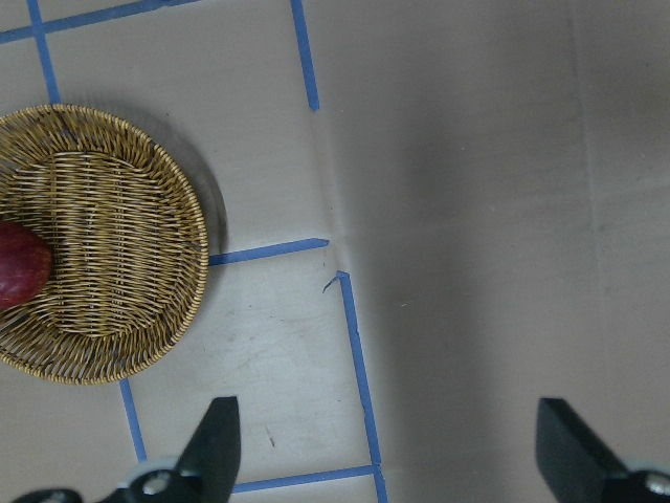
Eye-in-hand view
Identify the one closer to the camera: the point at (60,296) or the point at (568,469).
Should be the point at (568,469).
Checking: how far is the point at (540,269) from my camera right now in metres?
Looks like 0.451 metres.
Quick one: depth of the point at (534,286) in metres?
I'd estimate 0.453 metres.
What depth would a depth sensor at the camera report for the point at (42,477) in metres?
Maybe 0.491 metres.
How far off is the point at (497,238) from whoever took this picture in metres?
Its depth is about 0.449 metres.
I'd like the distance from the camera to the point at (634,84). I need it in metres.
Roughly 0.430 metres.
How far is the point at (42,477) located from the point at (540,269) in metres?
I get 0.536 metres.
